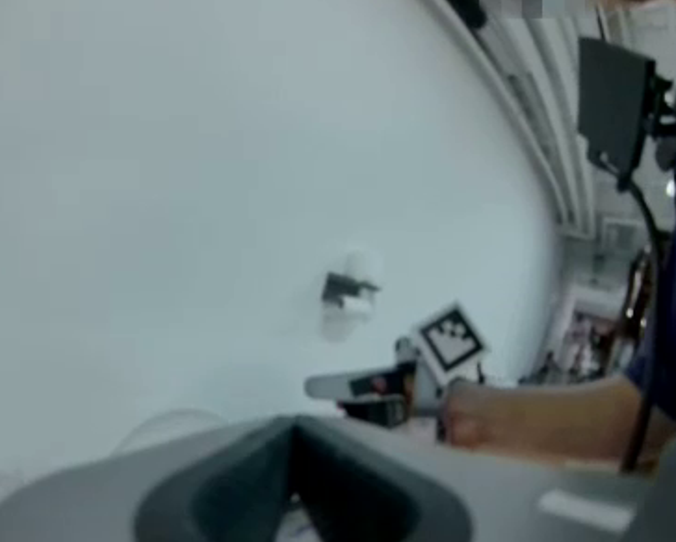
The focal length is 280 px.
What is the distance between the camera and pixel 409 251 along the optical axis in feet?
3.818

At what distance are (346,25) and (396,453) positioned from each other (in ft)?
3.747

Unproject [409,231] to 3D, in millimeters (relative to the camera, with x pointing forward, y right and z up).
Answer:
(1143, 292, 162)

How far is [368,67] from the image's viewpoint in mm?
877

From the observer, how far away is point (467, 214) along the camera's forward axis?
4.810 feet

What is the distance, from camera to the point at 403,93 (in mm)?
1013

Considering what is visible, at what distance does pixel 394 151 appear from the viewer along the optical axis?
3.337 feet

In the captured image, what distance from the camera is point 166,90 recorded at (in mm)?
498

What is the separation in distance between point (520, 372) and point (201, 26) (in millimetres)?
4206

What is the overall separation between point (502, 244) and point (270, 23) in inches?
75.58

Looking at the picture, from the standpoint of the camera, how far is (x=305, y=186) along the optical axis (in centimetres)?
79.1

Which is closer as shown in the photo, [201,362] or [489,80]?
[201,362]

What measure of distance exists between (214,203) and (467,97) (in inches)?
57.52

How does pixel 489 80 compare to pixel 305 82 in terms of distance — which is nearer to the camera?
pixel 305 82

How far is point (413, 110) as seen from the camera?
3.477 feet

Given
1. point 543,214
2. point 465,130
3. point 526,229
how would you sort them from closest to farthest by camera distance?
point 465,130, point 526,229, point 543,214

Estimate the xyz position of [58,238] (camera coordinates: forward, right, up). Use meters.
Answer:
(0.407, -0.571, 0.072)

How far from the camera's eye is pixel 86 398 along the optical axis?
47.4cm

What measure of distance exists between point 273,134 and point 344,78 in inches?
13.65

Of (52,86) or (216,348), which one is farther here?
(216,348)

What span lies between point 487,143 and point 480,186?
29.0 centimetres

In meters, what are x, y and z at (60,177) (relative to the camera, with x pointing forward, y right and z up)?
(0.389, -0.556, 0.201)

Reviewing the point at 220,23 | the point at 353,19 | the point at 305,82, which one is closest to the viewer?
the point at 220,23
